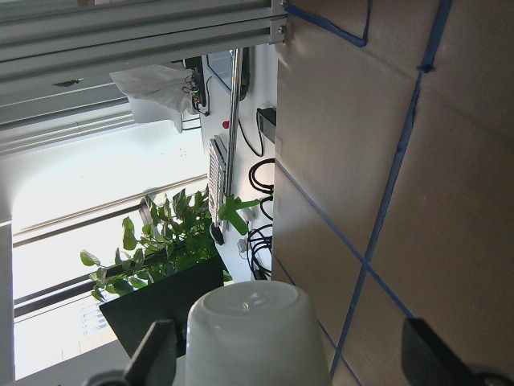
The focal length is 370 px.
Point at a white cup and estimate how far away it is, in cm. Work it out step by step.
Pixel: (254, 335)
Edge pixels: (187, 333), (320, 333)
Apparent span = 320 − 187 = 133 px
Actual span ≈ 5.9 cm
Distance = focal length × actual span / apparent span = 370 × 5.9 / 133 = 16.4 cm
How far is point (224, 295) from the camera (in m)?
0.18
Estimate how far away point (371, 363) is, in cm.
53.4
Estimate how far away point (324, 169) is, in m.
0.49
